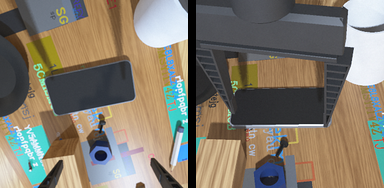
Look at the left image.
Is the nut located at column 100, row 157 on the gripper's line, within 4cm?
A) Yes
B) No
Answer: B
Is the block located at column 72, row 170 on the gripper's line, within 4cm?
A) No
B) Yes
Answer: A
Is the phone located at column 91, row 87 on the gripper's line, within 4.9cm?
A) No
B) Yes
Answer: A
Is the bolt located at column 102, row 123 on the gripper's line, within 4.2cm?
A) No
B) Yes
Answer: B
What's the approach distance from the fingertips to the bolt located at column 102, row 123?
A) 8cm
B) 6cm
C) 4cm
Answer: A
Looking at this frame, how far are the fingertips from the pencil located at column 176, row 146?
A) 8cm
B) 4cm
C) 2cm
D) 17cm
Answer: D
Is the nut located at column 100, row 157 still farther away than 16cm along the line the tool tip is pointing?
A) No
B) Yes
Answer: A
